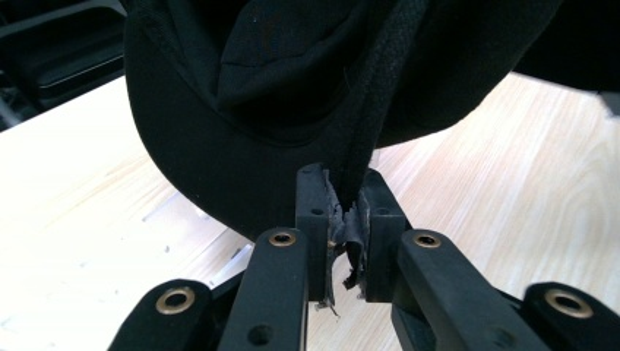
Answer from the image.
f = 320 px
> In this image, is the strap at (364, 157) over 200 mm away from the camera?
Nope.
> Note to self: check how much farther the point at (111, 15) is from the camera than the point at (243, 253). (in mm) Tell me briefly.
883 mm farther.
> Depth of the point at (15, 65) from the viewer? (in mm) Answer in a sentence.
I'd estimate 957 mm.
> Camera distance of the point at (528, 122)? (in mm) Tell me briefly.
359 mm, roughly.
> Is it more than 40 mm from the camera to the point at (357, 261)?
Yep.
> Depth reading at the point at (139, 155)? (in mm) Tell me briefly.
Around 344 mm.
